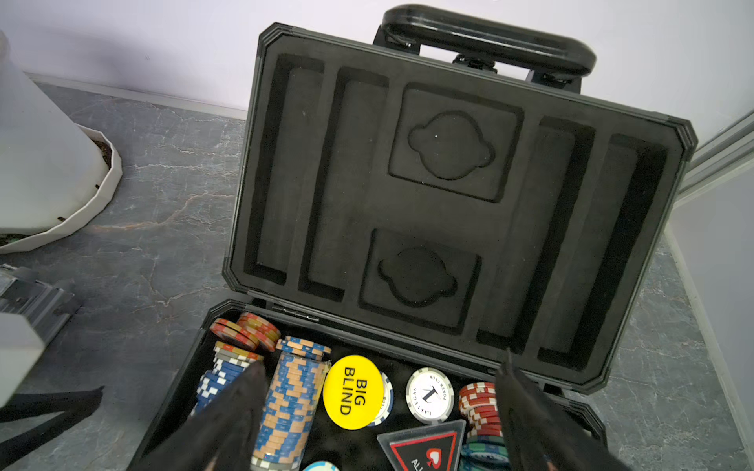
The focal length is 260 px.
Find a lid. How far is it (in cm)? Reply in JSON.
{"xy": [454, 201], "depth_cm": 19.6}
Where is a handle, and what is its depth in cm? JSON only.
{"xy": [559, 56], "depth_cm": 15.9}
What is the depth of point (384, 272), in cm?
21.8
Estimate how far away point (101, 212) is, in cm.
30.2
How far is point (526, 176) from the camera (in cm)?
19.7
